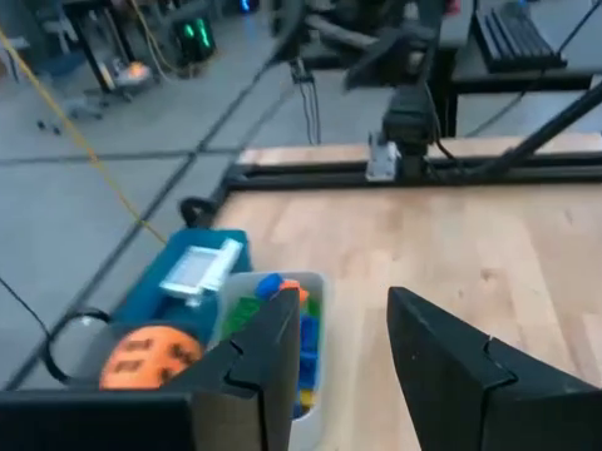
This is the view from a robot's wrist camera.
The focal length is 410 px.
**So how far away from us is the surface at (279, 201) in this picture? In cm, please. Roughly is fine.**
79 cm.

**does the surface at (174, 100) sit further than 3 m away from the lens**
Yep.

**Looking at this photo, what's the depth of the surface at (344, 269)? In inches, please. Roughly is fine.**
24 in.

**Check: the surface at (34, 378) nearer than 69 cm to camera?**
Nope.

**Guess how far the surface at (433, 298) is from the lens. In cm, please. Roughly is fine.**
54 cm.

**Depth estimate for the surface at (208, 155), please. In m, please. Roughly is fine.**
2.92 m.

